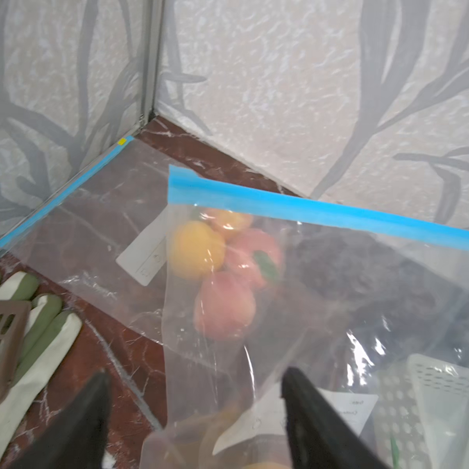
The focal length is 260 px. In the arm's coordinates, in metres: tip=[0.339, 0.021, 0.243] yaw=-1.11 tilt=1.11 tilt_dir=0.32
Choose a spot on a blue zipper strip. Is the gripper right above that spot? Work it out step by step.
Blue zipper strip: pixel (2, 243)
Spot straight below the gripper: (138, 417)
Offset right in the picture ≈ -0.192 m
Offset up in the picture ≈ 0.171 m
Picture right, in the arm's axes = (cos(yaw), sin(yaw)) = (cos(-1.11), sin(-1.11)) = (0.445, -0.896)
Picture up, in the arm's axes = (-sin(yaw), cos(yaw)) = (0.896, 0.445)
Move = offset right × picture right + offset up × picture up = -0.192 × (0.445, -0.896) + 0.171 × (0.896, 0.445) = (0.068, 0.248) m
Target = tip + move = (0.339, 0.021) + (0.068, 0.248) = (0.407, 0.269) m
Length of the move = √(0.068² + 0.248²) = 0.257 m
Lined up (within 0.02 m)? 0.257 ≥ 0.02, so no
